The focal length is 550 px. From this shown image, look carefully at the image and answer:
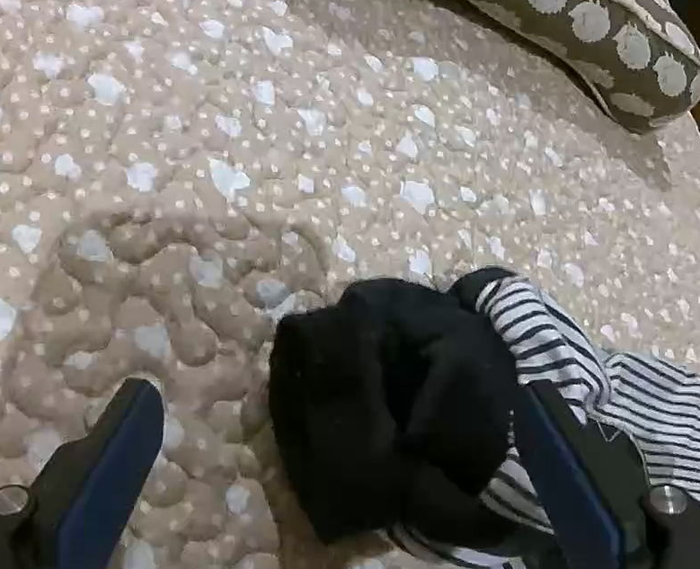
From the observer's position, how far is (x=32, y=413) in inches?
5.20

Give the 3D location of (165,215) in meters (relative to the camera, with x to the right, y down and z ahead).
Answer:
(-0.062, -0.023, 0.178)

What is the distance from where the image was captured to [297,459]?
155 mm

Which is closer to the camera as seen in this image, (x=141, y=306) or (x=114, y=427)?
(x=114, y=427)

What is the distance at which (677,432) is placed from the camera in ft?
0.881

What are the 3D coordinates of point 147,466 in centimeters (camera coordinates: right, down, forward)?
(-4.2, 3.9, 10.6)

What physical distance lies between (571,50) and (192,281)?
345 millimetres

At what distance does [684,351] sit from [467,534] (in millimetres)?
288

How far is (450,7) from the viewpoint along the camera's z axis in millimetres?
360

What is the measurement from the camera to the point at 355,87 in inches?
10.45

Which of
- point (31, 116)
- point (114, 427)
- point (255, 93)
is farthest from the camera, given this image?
point (255, 93)

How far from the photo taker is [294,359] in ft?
0.518

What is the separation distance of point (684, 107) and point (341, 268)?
391 millimetres

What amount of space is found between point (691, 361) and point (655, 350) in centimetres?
5.4

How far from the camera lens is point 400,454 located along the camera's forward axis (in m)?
0.145

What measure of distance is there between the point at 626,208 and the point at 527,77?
4.85 inches

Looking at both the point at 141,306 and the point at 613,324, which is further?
the point at 613,324

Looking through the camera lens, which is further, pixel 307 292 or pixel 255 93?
pixel 255 93

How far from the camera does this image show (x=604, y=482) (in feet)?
0.265

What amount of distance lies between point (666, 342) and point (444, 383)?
26.2 cm

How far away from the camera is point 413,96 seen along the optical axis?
28.5cm

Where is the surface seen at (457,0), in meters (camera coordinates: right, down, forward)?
(0.083, -0.213, 0.373)

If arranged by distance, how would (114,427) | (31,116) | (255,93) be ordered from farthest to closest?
(255,93)
(31,116)
(114,427)
